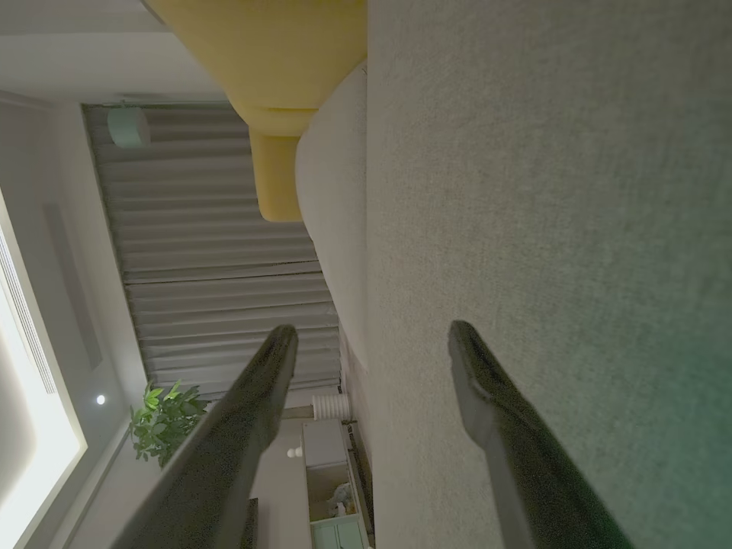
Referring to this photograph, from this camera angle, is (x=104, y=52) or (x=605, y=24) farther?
(x=104, y=52)

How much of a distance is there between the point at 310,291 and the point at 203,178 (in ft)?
4.80

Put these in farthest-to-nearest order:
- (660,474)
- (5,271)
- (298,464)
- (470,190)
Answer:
1. (298,464)
2. (5,271)
3. (470,190)
4. (660,474)

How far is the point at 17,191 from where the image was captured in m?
2.66

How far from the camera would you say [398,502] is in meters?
0.30

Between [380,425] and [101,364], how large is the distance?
163.58 inches

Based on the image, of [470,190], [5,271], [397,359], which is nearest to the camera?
[470,190]

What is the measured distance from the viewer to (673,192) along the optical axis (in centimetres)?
8.3

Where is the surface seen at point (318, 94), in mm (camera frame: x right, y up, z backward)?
(-138, 520, -1127)

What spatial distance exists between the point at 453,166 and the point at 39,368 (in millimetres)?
3634

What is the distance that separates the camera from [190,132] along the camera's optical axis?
339.7 cm

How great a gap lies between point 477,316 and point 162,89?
3181 mm

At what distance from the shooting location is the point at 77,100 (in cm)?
299.2

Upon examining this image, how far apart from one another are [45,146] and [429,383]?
3980 mm

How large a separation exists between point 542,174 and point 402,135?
0.447 feet

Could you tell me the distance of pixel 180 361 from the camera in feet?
12.78

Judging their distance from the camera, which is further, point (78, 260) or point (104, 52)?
point (78, 260)

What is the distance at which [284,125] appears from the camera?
195.7cm

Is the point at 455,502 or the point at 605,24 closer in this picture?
the point at 605,24

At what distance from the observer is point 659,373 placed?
0.09 meters

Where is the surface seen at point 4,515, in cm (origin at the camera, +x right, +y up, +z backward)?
(-235.0, -155.6, -220.3)

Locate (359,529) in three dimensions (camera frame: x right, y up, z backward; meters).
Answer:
(-0.042, -1.598, -2.220)

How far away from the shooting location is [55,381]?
281.3 cm
